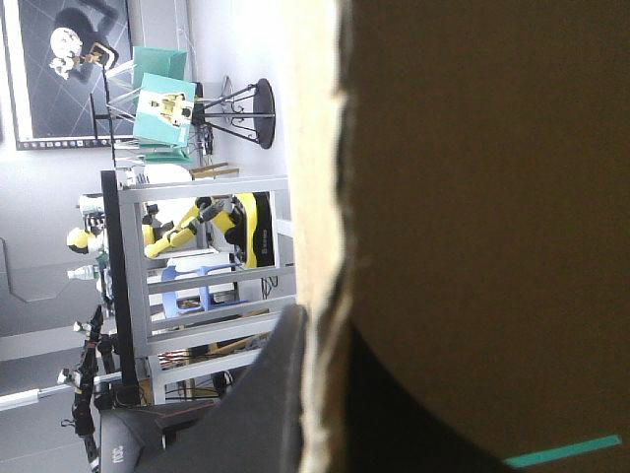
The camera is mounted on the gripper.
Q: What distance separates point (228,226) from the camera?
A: 332.6 centimeters
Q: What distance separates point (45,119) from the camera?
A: 438.4 centimeters
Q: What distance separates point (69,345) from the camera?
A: 436.7 centimeters
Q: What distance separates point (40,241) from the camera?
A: 432.5 centimeters
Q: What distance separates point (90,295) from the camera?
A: 443.3 centimeters
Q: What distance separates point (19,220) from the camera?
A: 427.9 centimeters
